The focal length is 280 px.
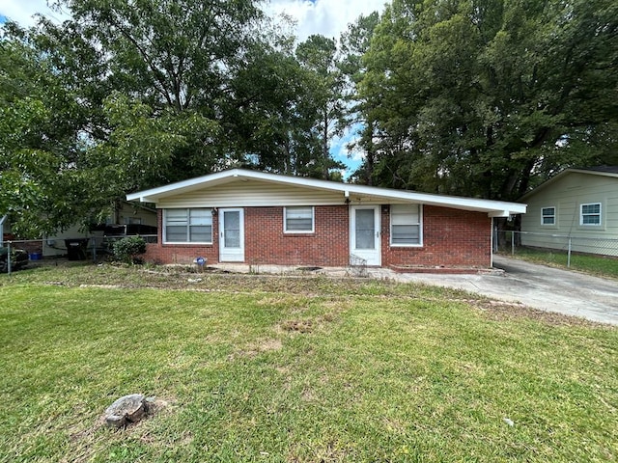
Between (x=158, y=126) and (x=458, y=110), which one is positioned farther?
(x=458, y=110)

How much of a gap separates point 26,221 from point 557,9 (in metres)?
21.7

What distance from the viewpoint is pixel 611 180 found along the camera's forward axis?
1162cm

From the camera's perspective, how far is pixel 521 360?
10.0 ft

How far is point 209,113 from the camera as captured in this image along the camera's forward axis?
13898mm

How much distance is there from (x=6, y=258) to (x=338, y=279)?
10899 mm

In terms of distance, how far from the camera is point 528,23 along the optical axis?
1183 centimetres

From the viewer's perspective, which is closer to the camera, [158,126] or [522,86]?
[158,126]

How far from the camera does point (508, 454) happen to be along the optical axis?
6.05 feet

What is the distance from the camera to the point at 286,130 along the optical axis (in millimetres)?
15422

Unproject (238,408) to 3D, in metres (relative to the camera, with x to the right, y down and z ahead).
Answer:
(-0.57, 1.45, 2.27)

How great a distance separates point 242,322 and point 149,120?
9.04m

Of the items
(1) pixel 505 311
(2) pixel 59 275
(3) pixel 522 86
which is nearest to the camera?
(1) pixel 505 311

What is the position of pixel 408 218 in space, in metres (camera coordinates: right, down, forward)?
(3.20, -0.42, 8.89)

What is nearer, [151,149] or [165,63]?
[151,149]

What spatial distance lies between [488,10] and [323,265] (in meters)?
16.2

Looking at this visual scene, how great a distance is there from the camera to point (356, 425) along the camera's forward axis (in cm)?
207

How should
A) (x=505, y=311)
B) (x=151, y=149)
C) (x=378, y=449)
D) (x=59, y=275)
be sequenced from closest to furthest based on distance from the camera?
(x=378, y=449), (x=505, y=311), (x=59, y=275), (x=151, y=149)

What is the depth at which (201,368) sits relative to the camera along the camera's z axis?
2.86 metres

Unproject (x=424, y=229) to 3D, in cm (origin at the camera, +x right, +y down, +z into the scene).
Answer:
(365, -8, 878)

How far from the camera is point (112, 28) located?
40.4ft

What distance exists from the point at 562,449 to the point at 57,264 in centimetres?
1396

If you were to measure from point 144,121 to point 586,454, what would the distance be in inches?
465
